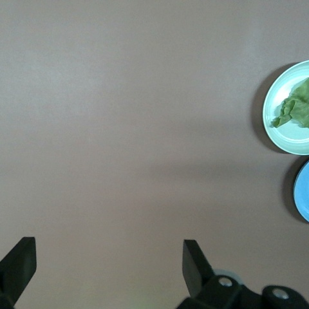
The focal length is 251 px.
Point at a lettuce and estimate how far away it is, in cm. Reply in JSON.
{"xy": [307, 108], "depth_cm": 52.7}
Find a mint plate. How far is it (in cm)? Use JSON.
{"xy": [289, 139], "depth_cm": 54.8}
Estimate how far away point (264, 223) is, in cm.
60.7
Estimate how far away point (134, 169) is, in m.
0.586
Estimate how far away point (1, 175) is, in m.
0.599
